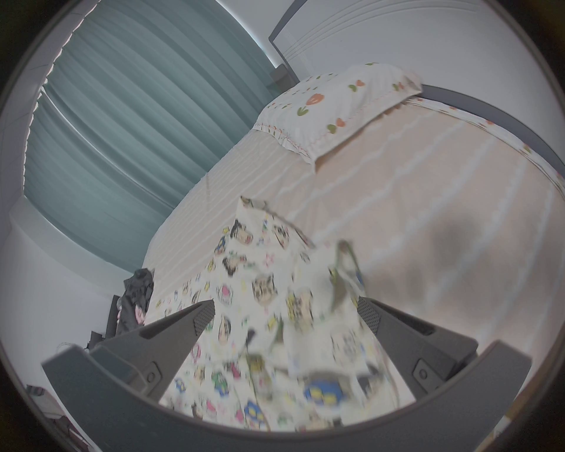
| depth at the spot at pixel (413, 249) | 0.14 metres |
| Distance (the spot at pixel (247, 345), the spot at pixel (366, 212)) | 0.27 metres |
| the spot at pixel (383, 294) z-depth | 0.14 metres |
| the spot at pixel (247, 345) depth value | 0.19 metres |
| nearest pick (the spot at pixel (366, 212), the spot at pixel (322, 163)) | the spot at pixel (366, 212) |
